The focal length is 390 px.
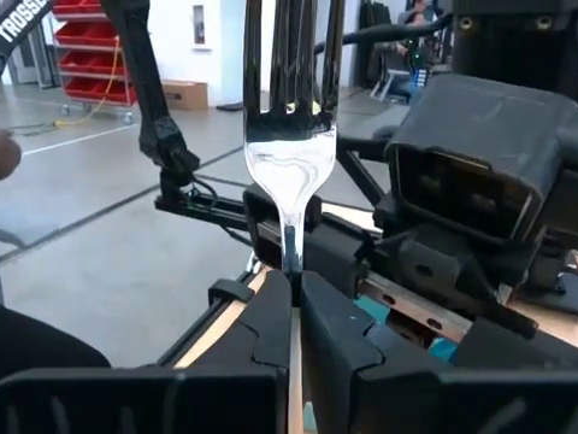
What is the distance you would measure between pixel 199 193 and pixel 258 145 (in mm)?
654

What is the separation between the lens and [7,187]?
2.805 metres

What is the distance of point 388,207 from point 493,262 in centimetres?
4.4

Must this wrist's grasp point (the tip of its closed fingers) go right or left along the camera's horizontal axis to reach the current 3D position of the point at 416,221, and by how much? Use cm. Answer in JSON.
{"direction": "right", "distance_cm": 4.8}

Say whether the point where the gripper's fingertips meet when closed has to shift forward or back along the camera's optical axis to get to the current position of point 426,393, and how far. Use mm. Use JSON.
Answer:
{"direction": "back", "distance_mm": 65}

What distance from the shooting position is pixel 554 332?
0.490m

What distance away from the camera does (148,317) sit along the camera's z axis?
64.57 inches

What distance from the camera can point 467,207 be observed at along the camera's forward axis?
0.144m

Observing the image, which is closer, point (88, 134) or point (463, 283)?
point (463, 283)

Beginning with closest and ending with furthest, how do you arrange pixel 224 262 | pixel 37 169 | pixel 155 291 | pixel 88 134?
pixel 155 291, pixel 224 262, pixel 37 169, pixel 88 134

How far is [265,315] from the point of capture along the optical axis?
7.6cm

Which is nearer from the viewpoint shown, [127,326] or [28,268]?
[127,326]

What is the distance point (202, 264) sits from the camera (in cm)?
204.1

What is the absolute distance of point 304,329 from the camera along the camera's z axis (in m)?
0.095

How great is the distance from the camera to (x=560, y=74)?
0.517 feet

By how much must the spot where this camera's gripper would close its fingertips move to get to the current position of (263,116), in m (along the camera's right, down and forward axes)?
(-0.010, -0.046, -0.004)

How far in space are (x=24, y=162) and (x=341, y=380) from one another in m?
4.079

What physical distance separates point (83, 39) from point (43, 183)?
8.144ft

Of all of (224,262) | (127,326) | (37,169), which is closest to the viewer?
(127,326)

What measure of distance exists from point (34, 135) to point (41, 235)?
398.6 cm

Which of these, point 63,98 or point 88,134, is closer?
point 88,134

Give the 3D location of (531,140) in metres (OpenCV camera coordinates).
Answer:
(0.073, -0.023, 0.123)

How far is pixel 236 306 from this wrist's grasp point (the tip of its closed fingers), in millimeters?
411

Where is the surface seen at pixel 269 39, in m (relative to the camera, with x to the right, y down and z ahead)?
(-0.005, -0.047, 0.103)

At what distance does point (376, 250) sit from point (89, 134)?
4.583 metres

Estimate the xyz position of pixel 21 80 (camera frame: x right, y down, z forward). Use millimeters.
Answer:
(-3936, -2011, 5427)

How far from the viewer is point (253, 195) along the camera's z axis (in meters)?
0.188
